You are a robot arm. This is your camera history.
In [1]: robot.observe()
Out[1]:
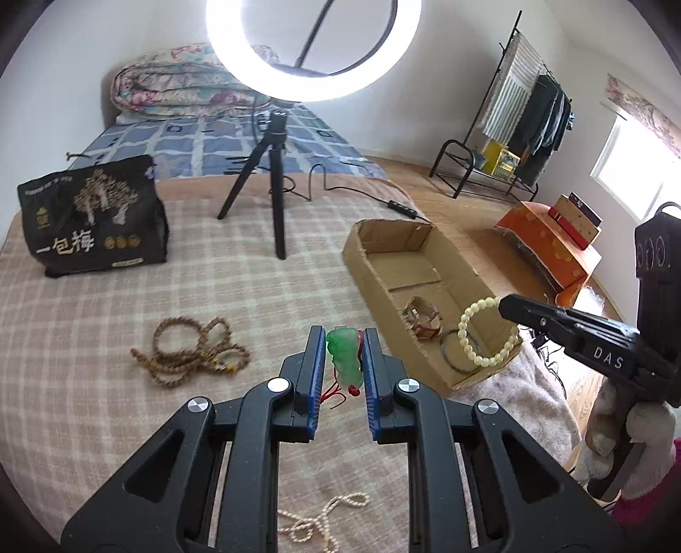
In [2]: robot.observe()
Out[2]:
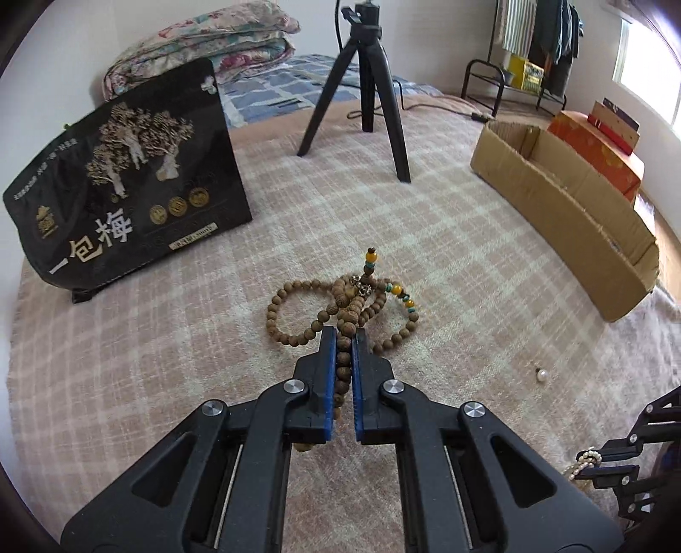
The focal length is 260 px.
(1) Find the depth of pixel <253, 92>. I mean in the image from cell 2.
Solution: 570 mm
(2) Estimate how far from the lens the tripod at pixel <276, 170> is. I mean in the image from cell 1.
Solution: 322 mm
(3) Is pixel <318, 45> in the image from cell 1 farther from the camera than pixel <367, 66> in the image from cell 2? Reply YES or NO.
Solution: YES
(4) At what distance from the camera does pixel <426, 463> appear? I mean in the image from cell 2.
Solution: 47 mm
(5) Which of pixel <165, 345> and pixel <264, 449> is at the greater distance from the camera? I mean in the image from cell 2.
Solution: pixel <165, 345>
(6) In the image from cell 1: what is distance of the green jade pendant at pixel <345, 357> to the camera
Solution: 116 mm
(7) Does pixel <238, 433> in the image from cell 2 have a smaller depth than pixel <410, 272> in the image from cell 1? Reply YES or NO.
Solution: YES
